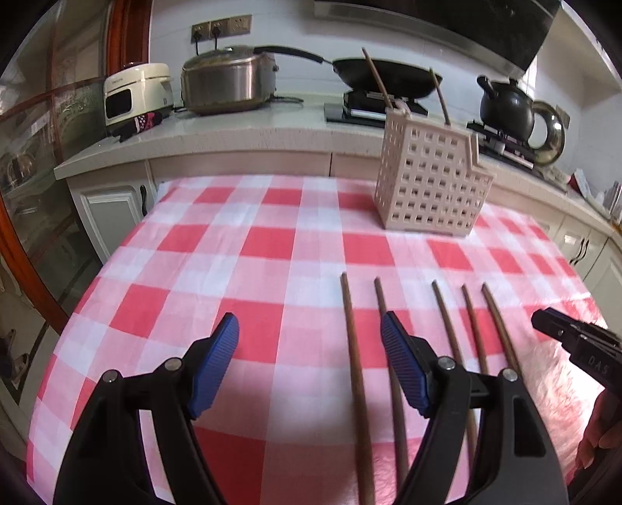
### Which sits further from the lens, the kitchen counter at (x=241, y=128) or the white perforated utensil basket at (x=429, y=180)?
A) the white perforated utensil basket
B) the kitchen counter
B)

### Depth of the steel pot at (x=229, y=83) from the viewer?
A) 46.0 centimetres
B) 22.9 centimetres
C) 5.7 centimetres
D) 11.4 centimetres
A)

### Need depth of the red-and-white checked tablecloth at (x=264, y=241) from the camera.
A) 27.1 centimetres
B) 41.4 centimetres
A)

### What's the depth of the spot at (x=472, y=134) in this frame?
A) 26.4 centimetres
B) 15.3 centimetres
A)

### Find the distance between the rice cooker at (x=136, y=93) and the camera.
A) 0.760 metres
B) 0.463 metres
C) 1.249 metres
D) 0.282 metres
B)

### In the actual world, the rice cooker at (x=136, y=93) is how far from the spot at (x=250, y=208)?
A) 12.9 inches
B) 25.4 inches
B)

